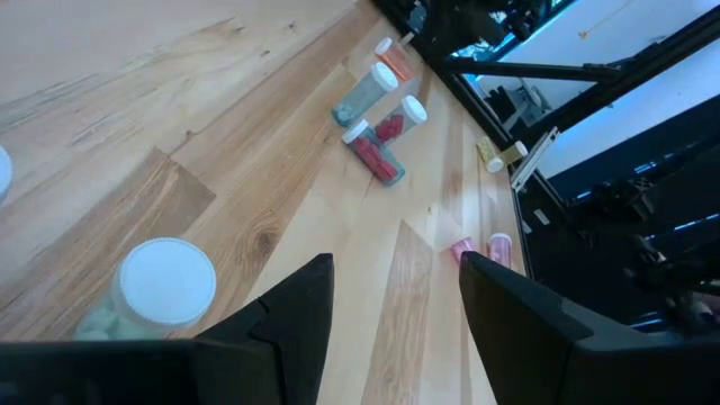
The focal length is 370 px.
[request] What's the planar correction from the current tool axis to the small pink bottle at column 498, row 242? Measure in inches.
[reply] right 5.9 inches, down 5.2 inches
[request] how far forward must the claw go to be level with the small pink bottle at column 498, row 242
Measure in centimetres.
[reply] approximately 29.6 centimetres
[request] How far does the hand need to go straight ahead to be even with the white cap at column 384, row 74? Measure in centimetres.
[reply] approximately 22.9 centimetres
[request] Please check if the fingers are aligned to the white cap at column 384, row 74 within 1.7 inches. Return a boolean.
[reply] false
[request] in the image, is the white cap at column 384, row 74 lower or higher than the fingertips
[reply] higher
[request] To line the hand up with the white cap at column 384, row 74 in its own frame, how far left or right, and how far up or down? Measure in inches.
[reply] right 0.2 inches, up 2.2 inches
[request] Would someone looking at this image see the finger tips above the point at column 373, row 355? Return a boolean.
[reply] true
